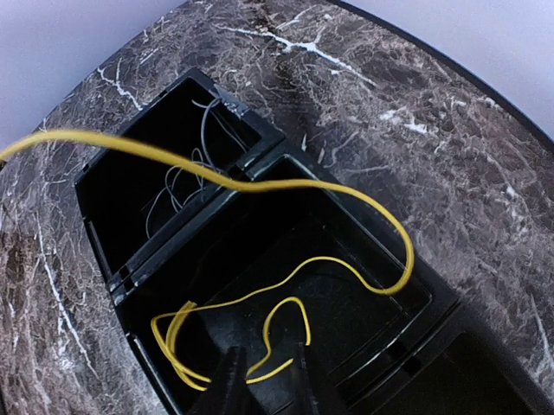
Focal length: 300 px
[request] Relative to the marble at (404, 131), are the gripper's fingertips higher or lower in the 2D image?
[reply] lower
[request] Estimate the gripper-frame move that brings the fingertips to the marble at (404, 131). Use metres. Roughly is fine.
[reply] right: 0.11, then up: 0.05, then forward: 0.17
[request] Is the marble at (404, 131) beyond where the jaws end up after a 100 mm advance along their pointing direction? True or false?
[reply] true
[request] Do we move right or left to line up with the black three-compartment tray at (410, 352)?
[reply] right
